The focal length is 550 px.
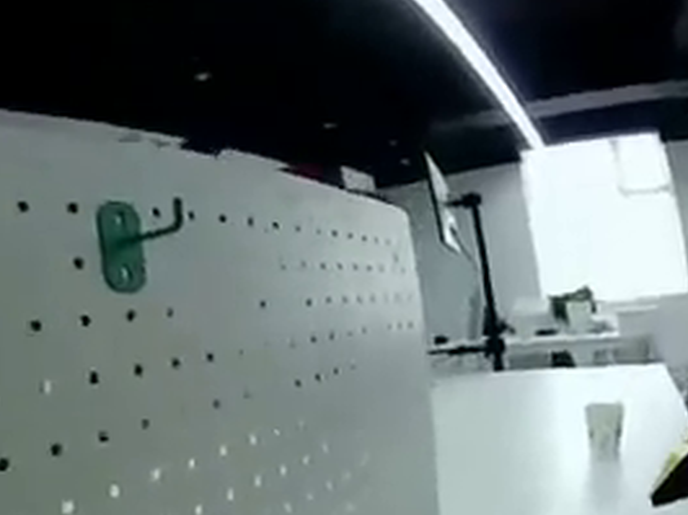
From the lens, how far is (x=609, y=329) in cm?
369.9

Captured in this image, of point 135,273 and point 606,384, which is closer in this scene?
point 135,273

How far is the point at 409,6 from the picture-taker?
3186 millimetres

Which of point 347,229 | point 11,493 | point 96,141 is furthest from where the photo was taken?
point 347,229

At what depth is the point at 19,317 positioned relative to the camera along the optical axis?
19.0 cm

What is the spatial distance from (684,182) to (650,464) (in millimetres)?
5348

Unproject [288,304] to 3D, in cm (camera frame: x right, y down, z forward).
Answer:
(-3.6, 3.0, 35.4)

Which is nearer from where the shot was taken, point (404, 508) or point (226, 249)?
point (226, 249)

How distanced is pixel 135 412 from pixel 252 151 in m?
4.582

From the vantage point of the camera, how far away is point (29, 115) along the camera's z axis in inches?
113.43

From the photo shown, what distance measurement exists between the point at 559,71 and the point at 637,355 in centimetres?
256.6

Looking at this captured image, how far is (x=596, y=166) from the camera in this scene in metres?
5.355

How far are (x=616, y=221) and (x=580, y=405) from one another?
4588 mm

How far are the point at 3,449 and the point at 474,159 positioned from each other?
590.0cm

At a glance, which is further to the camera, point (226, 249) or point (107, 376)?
point (226, 249)

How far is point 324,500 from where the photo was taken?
35.2cm

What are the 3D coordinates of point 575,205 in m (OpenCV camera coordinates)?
(2.416, -0.657, 5.390)

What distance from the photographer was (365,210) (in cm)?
48.9

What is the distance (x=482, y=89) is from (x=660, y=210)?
7.407ft

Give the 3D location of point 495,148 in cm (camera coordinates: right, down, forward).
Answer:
(161.1, -120.8, 563.0)

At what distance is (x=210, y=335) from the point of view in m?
0.286

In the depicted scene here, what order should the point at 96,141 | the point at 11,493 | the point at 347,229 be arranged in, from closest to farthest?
the point at 11,493 < the point at 96,141 < the point at 347,229

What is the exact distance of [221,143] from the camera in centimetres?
425.3
